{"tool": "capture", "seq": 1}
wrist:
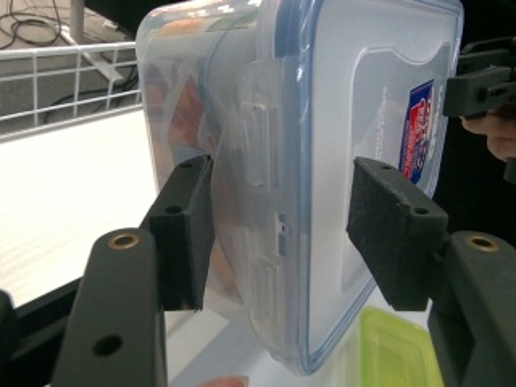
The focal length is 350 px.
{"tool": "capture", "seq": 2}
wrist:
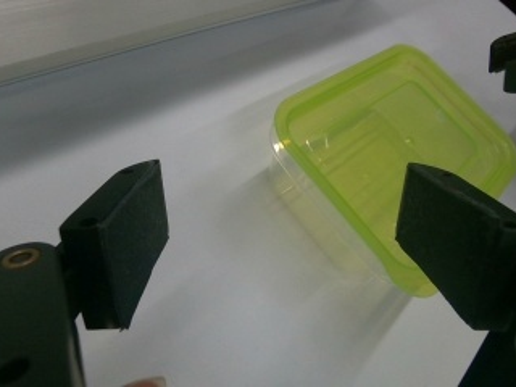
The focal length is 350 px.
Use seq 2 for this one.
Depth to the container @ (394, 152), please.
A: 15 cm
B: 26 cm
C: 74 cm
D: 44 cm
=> B
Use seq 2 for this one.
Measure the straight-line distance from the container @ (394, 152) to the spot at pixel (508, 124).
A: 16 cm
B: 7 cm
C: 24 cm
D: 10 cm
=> A
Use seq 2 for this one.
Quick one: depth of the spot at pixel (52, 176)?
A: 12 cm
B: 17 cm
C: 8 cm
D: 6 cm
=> B
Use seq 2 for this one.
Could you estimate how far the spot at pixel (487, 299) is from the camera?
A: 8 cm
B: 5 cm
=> A
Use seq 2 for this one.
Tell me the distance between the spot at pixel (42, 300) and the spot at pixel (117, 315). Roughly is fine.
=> 2 cm
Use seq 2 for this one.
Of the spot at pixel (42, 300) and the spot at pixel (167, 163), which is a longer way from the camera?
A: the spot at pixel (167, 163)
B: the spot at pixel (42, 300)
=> A
